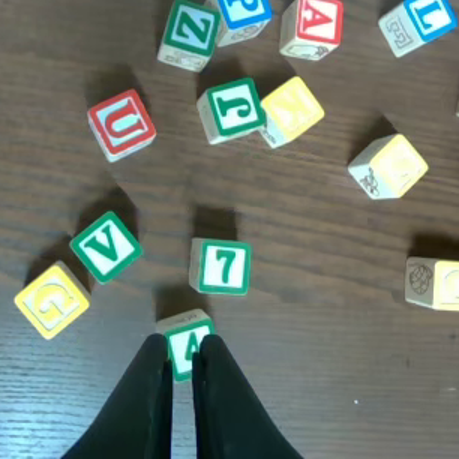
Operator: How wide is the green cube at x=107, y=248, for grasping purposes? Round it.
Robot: 3 cm
